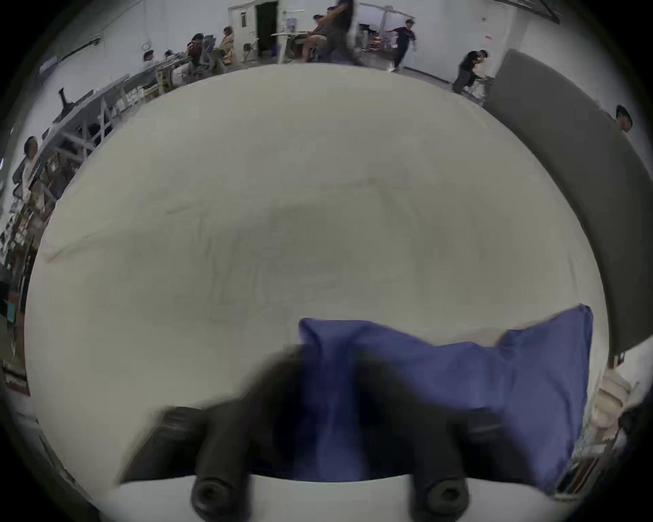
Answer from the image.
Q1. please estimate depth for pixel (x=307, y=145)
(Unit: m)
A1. Approx. 0.239 metres

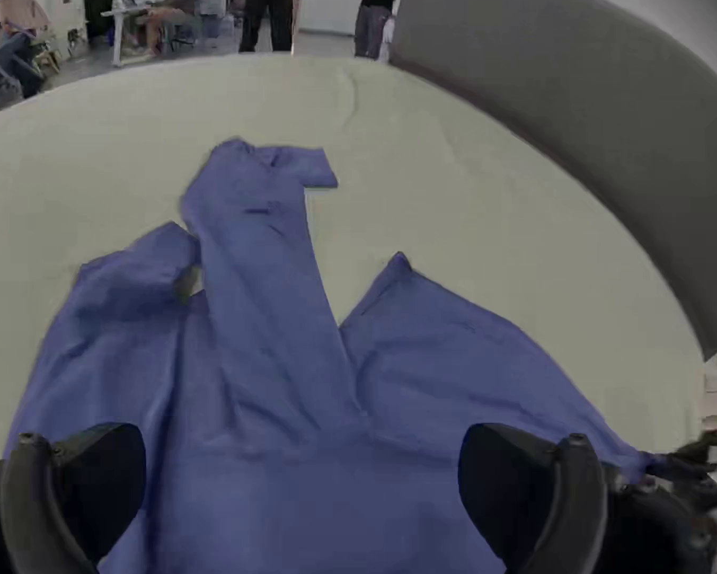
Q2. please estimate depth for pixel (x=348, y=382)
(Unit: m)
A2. Approx. 0.181 metres

